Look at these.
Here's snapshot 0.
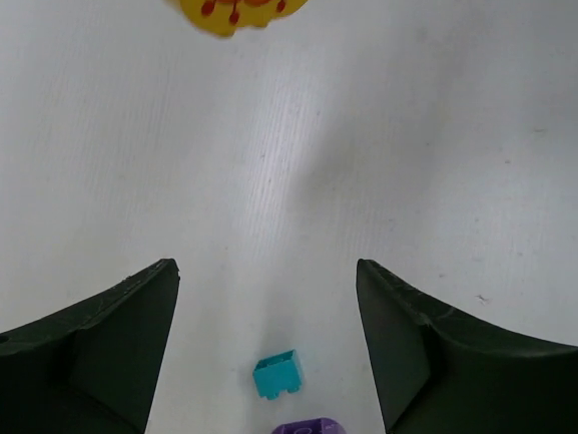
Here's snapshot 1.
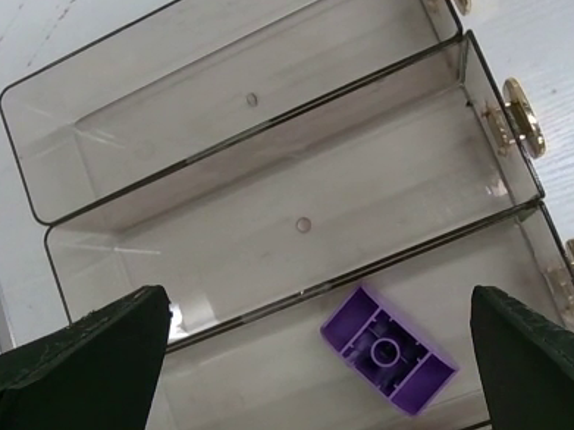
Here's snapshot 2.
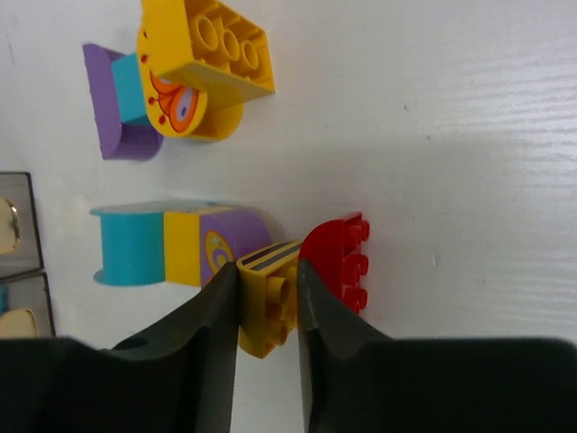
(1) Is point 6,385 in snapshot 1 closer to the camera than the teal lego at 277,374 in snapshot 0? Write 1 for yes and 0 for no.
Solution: 1
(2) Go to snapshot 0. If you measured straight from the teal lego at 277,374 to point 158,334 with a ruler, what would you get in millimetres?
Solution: About 170mm.
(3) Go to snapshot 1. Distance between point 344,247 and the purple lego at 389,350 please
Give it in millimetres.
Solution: About 68mm.
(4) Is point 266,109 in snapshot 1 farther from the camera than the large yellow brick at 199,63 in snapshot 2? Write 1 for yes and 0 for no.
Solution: 1
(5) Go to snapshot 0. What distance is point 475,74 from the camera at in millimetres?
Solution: About 323mm.
